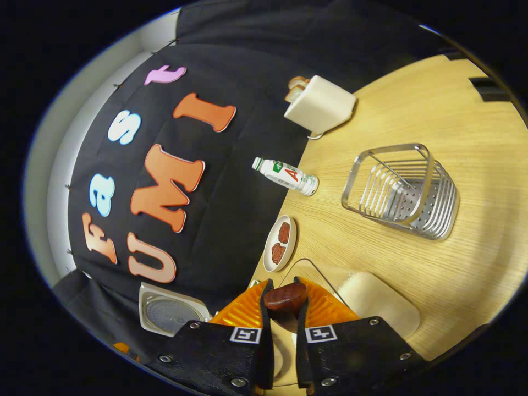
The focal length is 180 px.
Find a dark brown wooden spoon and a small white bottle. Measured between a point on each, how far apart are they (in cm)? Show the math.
Dark brown wooden spoon: pixel (285, 298), depth: about 9.4 cm
Small white bottle: pixel (285, 175), depth: about 43.0 cm
Offset in the image plane: about 14.2 cm
Depth offset = 43.0 - 9.4 = 33.6 cm
Distance = sqrt(offset in the image plane^2 + depth offset^2) = sqrt(14.2^2 + 33.6^2) = 36.5 cm
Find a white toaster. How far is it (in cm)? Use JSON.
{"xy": [319, 104], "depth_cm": 37.0}
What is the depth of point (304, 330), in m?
0.064
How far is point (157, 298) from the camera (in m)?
0.332
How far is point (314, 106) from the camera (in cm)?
38.0
